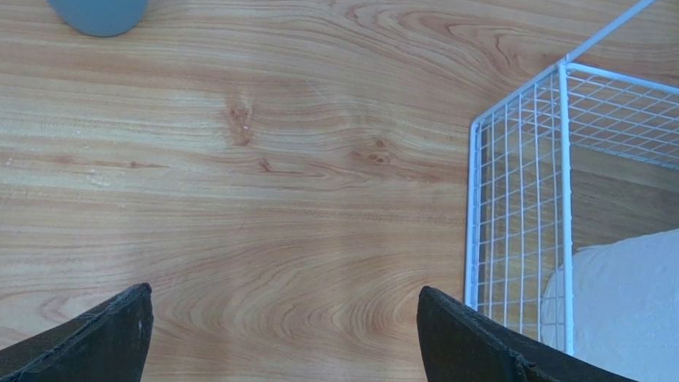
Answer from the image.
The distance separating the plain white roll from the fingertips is 19.8cm.
